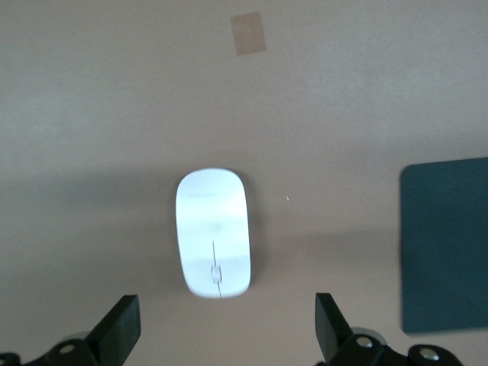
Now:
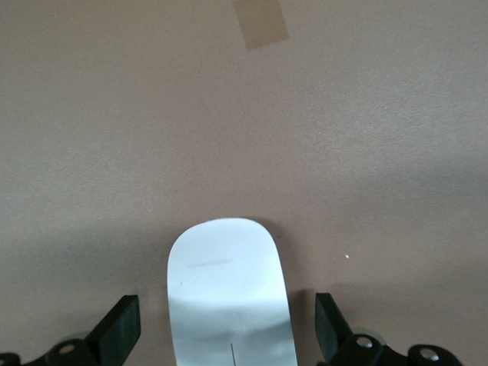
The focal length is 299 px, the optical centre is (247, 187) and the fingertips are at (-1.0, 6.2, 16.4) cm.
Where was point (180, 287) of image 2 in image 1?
[183, 208]
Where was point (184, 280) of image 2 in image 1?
[186, 204]
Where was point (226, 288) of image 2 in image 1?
[211, 211]
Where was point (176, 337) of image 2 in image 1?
[180, 236]
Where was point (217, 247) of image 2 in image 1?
[207, 186]
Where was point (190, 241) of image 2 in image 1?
[190, 182]
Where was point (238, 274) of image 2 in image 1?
[219, 202]
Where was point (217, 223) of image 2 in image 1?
[207, 171]
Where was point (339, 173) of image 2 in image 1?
[288, 146]
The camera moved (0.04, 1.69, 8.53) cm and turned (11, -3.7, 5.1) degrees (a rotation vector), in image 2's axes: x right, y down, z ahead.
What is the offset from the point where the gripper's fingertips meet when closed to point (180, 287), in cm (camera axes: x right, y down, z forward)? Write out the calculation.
Same point in image 1: (183, 208)
Lens distortion: small
Corrected for the turn = (183, 208) rotated by (-11, 3.7, -5.1) degrees = (206, 272)
Parallax in x = 206 − 180 = 26 px
Pixels from centre = 206 − 247 = -41 px
Depth = (focal length × move right − pixels from centre × move ahead) ÷ parallax = (299 × 0.04 − (-41) × 8.53) ÷ 26 = (11.96 − (-349.73)) ÷ 26 = 361.69 ÷ 26 = 13.9 cm
Right of the camera = (x − centre x) × depth ÷ focal length = (180 − 247) × 13.9 ÷ 299 = -3.1 cm
Down from the camera = (y − centre y) × depth ÷ focal length = (287 − 187) × 13.9 ÷ 299 = 4.6 cm
From the fingertips = (right, down, depth) − fingertips = (-3.1, 4.6, 13.9) − (-1.0, 6.2, 16.4) = (-2.1, -1.6, -2.5) cm
Between the fingers? maybe
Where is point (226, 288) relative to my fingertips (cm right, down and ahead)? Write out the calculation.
Same point in image 1: (211, 211)
Lens distortion: small
Corrected for the turn = (211, 211) rotated by (-11, 3.7, -5.1) degrees = (235, 272)
Parallax in y = 272 − 288 = -16 px
Pixels from centre = 272 − 187 = 85 px
Depth = (focal length × move down − pixels from centre × move ahead) ÷ parallax = (299 × 1.69 − 85 × 8.53) ÷ (-16) = (505.31 − 725.05) ÷ (-16) = -219.74 ÷ (-16) = 13.7 cm
Right of the camera = (x − centre x) × depth ÷ focal length = (226 − 247) × 13.7 ÷ 299 = -1.0 cm
Down from the camera = (y − centre y) × depth ÷ focal length = (288 − 187) × 13.7 ÷ 299 = 4.6 cm
From the fingertips = (right, down, depth) − fingertips = (-1.0, 4.6, 13.7) − (-1.0, 6.2, 16.4) = (0.0, -1.6, -2.7) cm
Between the fingers? maybe
